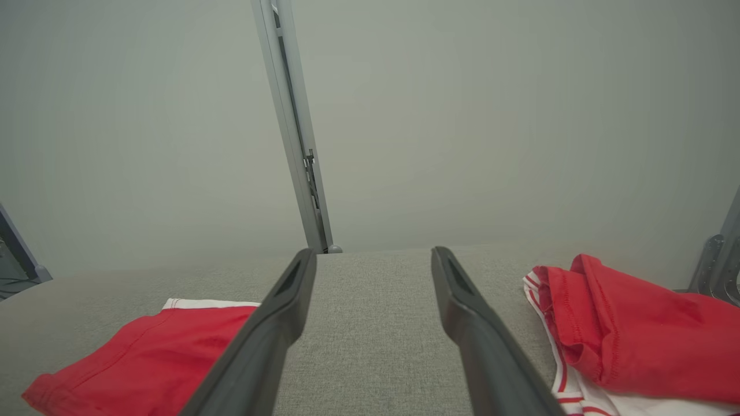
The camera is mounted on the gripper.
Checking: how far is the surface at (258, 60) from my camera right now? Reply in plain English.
It's about 613 millimeters away.

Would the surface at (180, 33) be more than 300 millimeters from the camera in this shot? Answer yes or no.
Yes

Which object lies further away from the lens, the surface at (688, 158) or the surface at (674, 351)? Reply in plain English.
The surface at (688, 158), by depth.

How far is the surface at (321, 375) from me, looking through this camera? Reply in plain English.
That's 244 millimeters.

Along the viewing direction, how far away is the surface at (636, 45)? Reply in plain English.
Depth: 531 millimeters.

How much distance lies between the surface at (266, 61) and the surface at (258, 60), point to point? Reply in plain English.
18 millimeters

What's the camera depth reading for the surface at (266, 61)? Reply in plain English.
I'd estimate 612 millimeters.

